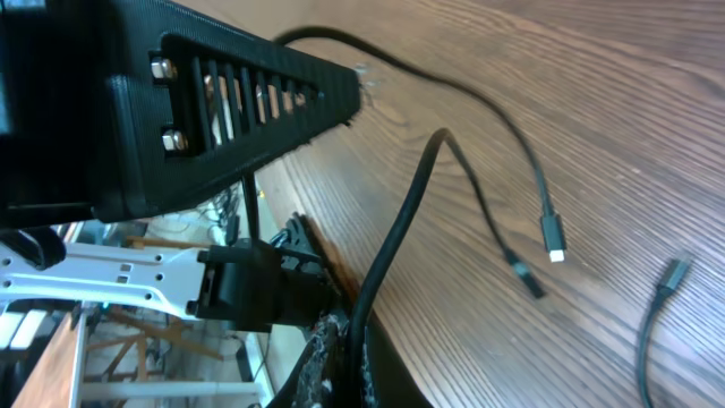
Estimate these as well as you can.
(1) Depth reading at pixel [156, 48]? Answer in cm. Reply in plain English.
Solution: Relative to the camera, pixel [156, 48] sits at a depth of 10.1 centimeters.
(2) Estimate the distance that separates pixel [429, 81] and pixel [156, 48]. Answer in cm. Reply in plain English.
Solution: Pixel [156, 48] lies at a distance from pixel [429, 81] of about 40.9 centimeters.
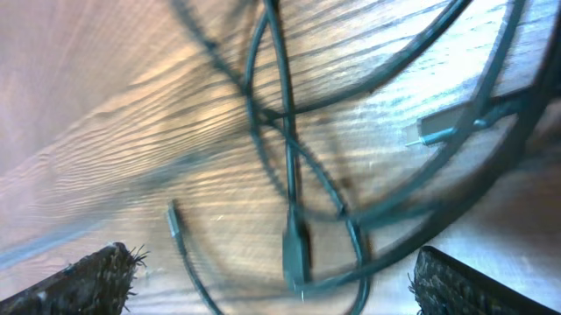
(3) Depth reading at pixel [377, 240]? Answer in cm. Reply in plain English.
Solution: Relative to the camera, pixel [377, 240] sits at a depth of 13.1 centimeters.
(4) Estimate the distance that separates pixel [322, 213] and pixel [316, 257]. Answer in cm. Reply in plain English.
Solution: Pixel [316, 257] lies at a distance from pixel [322, 213] of about 2.6 centimeters.
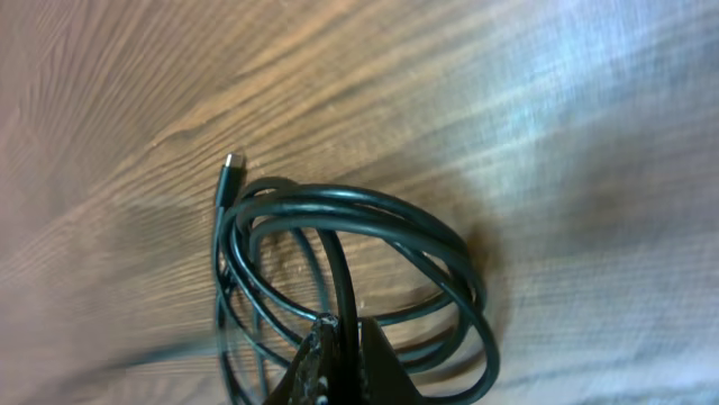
(5) Depth reading at pixel [107, 173]? Answer in cm. Reply in plain English.
Solution: Relative to the camera, pixel [107, 173] sits at a depth of 28.0 centimeters.
(6) Estimate the distance that separates pixel [116, 309] and pixel [665, 240]. Answer in cm. Reply in plain English.
Solution: Pixel [665, 240] lies at a distance from pixel [116, 309] of about 36.1 centimeters.
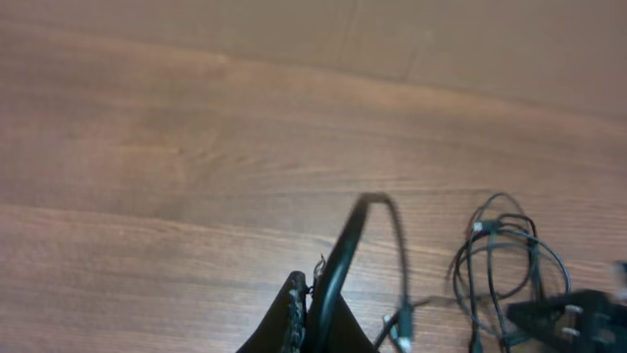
(7) Depth reading at pixel [92, 38]? Answer in cm. Reply in plain English.
Solution: Relative to the camera, pixel [92, 38] sits at a depth of 59.7 centimeters.
(8) Estimate the distance that separates pixel [389, 118] and pixel [221, 270]. Answer in cm. Reply in plain English.
Solution: Pixel [221, 270] lies at a distance from pixel [389, 118] of about 40.2 centimeters.
